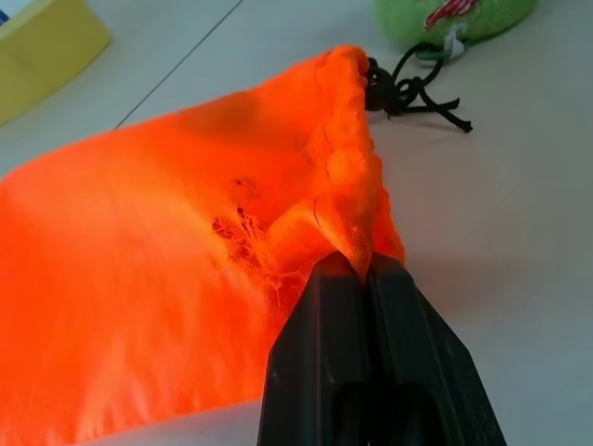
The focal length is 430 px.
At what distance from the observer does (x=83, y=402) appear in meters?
0.149

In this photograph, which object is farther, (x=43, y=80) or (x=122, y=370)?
(x=43, y=80)

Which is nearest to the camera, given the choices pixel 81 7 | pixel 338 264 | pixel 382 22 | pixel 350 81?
pixel 338 264

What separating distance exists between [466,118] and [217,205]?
4.13 inches

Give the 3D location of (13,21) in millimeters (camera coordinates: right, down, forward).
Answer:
(-225, -160, 348)

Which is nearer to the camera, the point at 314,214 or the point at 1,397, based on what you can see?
the point at 314,214

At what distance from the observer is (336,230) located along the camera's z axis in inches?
3.41

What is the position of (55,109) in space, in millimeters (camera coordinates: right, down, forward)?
(-186, -87, 335)

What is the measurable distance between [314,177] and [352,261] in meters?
0.048

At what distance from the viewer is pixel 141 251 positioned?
0.157m

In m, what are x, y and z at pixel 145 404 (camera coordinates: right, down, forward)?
(-0.049, 0.059, 0.137)

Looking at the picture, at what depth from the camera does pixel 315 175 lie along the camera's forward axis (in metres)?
0.128

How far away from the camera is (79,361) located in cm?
15.6

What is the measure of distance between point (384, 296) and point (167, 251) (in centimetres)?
9.7

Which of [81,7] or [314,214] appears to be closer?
[314,214]

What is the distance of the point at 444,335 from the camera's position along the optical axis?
0.067 meters

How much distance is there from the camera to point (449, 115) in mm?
170

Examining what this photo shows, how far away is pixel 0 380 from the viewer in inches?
6.40

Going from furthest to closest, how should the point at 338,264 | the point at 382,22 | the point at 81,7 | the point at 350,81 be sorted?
the point at 81,7, the point at 382,22, the point at 350,81, the point at 338,264

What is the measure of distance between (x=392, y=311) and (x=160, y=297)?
10.0 cm

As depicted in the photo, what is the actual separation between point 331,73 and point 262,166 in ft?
0.133

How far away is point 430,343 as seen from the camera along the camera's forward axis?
0.212 ft
